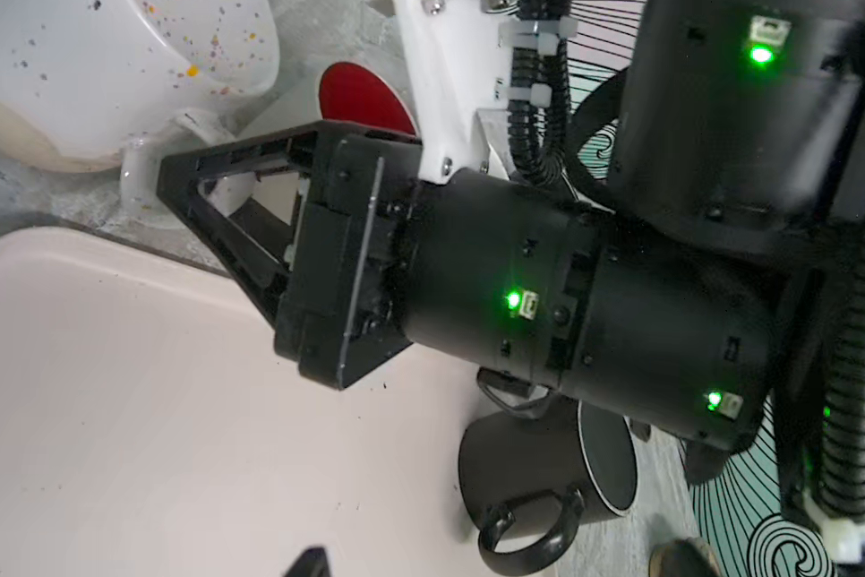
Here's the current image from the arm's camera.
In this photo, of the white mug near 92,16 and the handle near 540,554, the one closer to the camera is the white mug.
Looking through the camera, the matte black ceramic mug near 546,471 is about 37.6 centimeters away.
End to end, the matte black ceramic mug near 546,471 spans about 11.7 centimeters.
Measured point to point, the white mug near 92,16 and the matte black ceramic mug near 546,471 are 31.9 centimeters apart.
